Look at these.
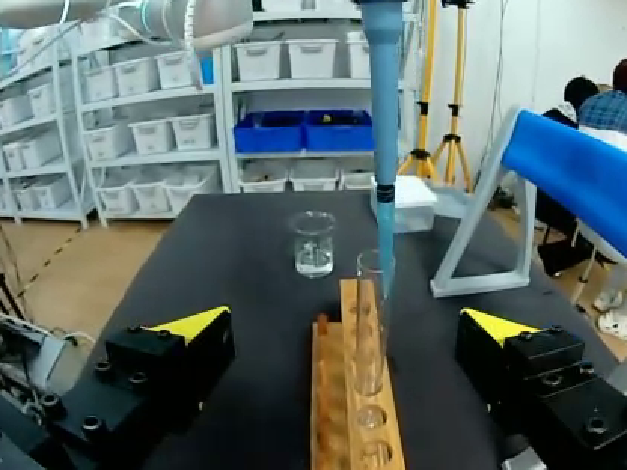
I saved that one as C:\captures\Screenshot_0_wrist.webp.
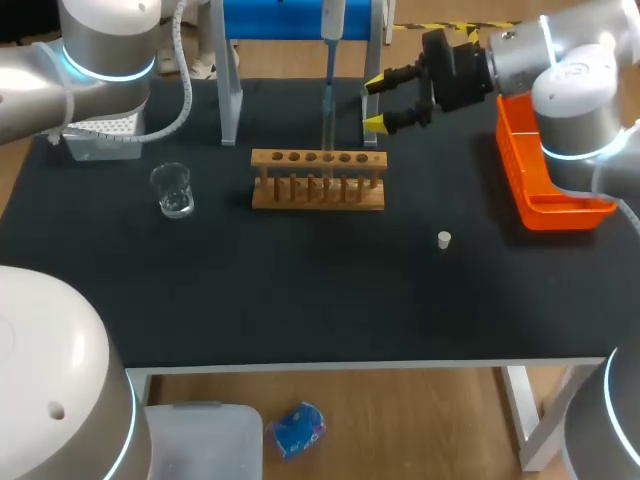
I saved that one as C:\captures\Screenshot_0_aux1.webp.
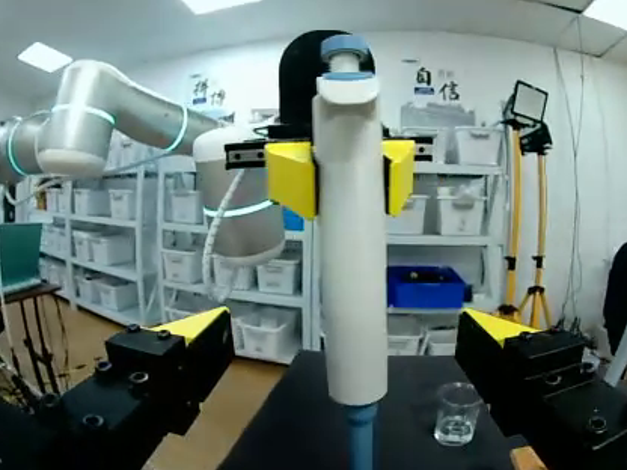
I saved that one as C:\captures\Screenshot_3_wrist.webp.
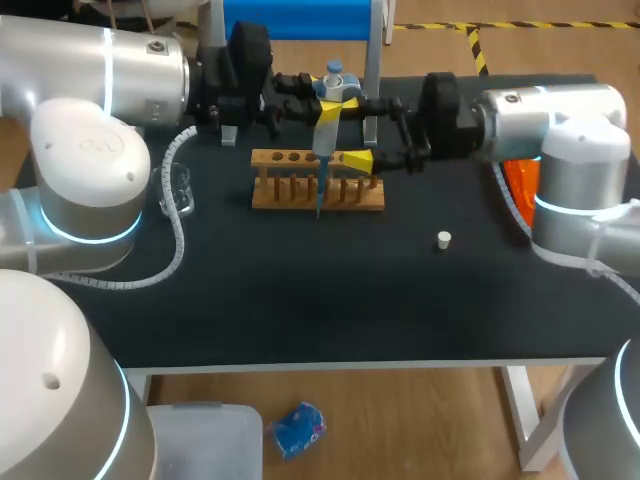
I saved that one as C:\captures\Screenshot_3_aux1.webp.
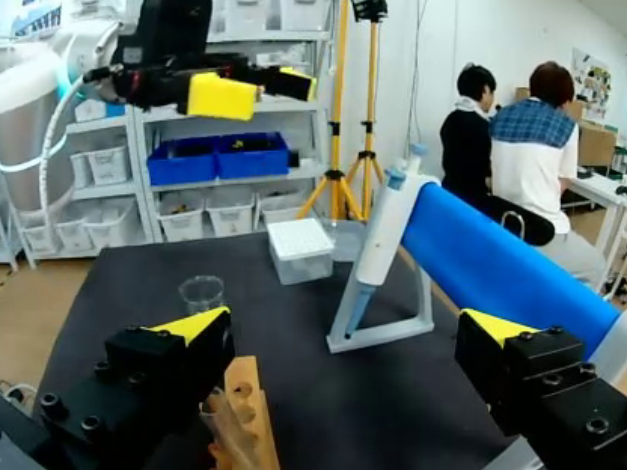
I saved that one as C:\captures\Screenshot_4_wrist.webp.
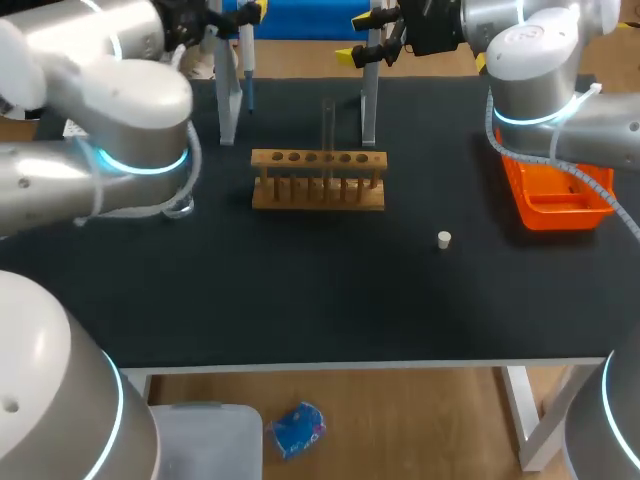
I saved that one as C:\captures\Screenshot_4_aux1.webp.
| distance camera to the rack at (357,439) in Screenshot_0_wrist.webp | 187 millimeters |
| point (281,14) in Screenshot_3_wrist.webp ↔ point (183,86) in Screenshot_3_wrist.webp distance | 1229 millimeters |
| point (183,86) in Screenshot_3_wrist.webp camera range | 2701 millimeters |
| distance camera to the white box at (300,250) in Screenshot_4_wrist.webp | 565 millimeters |
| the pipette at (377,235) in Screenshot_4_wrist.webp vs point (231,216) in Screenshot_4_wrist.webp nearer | the pipette at (377,235) in Screenshot_4_wrist.webp |
